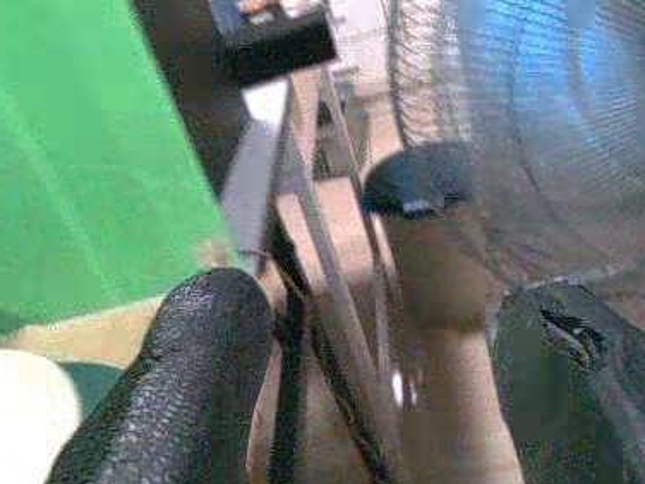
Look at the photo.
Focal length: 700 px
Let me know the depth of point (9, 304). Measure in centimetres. Point (9, 304) lies at roughly 43.2 centimetres from the camera.
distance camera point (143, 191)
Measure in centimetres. Point (143, 191) appears at a camera distance of 39.9 centimetres.
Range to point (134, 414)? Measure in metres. The range from the camera to point (134, 414) is 0.066 metres.
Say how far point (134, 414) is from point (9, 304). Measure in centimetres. A string stretched from point (134, 414) to point (9, 304) would measure 40.7 centimetres.
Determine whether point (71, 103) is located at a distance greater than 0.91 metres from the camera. no
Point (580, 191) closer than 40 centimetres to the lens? no
